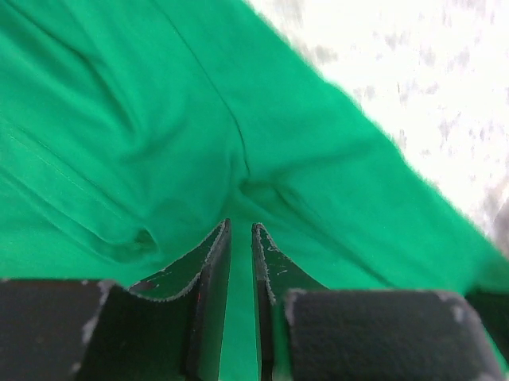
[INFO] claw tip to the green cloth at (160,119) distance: 2.9 inches
